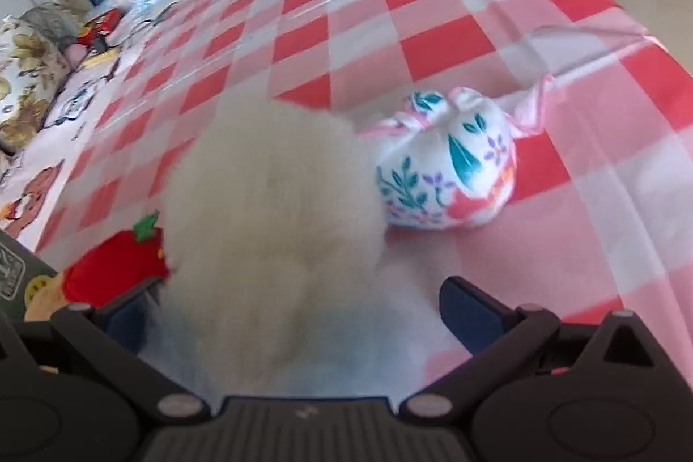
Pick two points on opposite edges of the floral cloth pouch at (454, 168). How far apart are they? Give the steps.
True size ≈ 4.8 cm
Endpoints: (452, 90), (456, 226)
Size in pixels = √((456 − 452)² + (226 − 90)²) = 136 px
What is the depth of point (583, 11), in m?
0.19
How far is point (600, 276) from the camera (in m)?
0.11
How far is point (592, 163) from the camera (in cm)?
13.5
